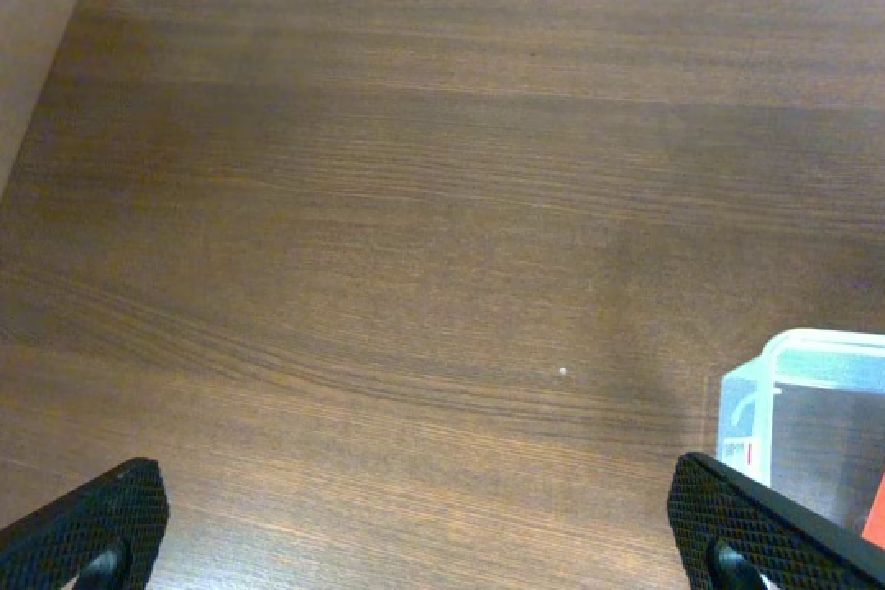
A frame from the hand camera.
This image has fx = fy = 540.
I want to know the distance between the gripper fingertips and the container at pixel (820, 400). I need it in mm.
The distance from the fingertips to the container at pixel (820, 400) is 370 millimetres.

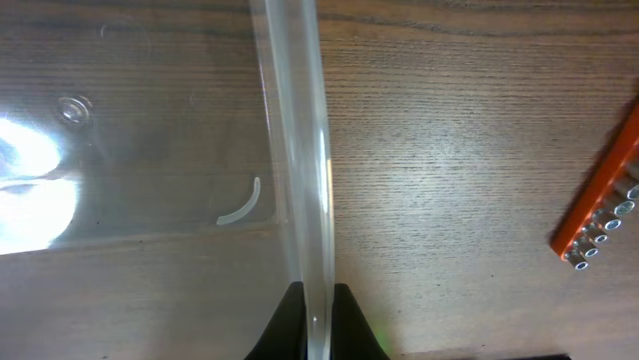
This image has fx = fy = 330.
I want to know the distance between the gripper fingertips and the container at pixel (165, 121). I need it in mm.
The distance from the fingertips to the container at pixel (165, 121) is 112 millimetres.

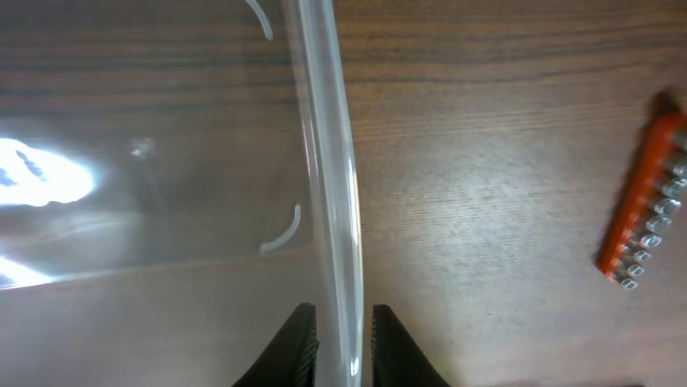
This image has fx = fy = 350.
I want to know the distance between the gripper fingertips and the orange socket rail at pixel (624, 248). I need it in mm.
The distance from the fingertips to the orange socket rail at pixel (624, 248) is 237 millimetres.

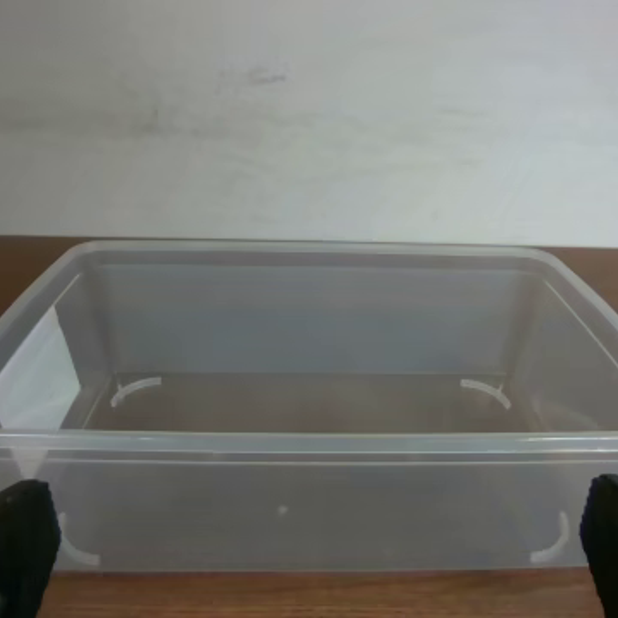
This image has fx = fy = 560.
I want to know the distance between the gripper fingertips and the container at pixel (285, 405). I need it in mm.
The distance from the fingertips to the container at pixel (285, 405) is 293 millimetres.

